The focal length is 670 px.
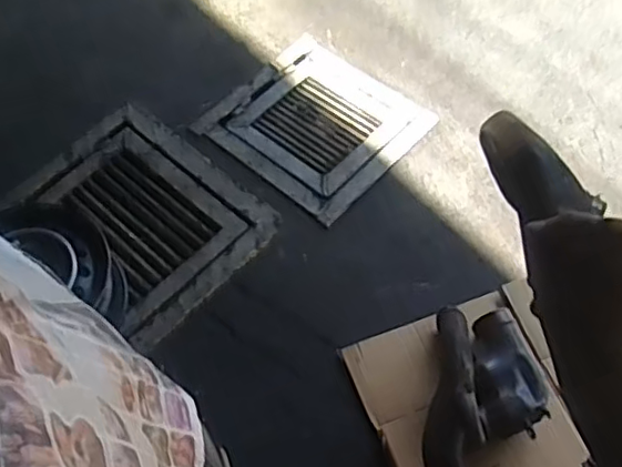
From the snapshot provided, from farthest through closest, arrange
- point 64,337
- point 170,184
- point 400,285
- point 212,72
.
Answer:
point 212,72 → point 170,184 → point 400,285 → point 64,337

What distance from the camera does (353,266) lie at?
1.662 meters

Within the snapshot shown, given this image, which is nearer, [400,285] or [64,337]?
[64,337]

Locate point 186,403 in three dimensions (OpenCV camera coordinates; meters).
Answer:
(-0.166, 0.226, 0.901)

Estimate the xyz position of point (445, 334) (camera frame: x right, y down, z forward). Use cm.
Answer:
(28.6, 21.5, 142.9)

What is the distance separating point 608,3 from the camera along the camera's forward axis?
6.893 ft

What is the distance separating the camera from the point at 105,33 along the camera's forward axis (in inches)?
88.39

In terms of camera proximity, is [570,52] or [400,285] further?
[570,52]

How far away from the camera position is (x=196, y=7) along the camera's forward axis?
2219 millimetres

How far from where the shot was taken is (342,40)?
208.9 centimetres

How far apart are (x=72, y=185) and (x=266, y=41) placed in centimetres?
73.3

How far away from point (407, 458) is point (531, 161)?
978 mm

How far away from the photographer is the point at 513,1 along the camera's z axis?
2.147 m

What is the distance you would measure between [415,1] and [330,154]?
0.671m

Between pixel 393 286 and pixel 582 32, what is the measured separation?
1.064 meters

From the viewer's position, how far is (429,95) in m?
1.960

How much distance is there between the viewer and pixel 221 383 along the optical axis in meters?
1.521

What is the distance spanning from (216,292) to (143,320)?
184 millimetres

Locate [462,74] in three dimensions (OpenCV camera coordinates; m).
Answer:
(0.451, -0.471, 1.996)

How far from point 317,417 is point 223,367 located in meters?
0.247

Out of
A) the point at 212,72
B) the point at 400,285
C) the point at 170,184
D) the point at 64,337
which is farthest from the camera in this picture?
the point at 212,72

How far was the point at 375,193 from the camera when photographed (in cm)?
178.3

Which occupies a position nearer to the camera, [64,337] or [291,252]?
[64,337]
